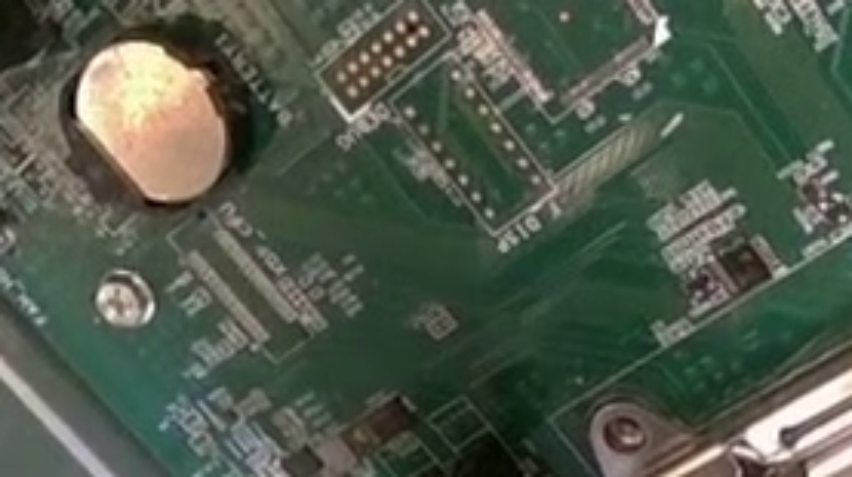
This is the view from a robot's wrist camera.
### If an object sitting exactly at the photo's centre swapped places with the coin battery @ <155, 121>, which way would that object move, right or left?
Left

### Sharing only one half of the picture, left or right, which half would mostly show the coin battery @ <155, 121>?
Left

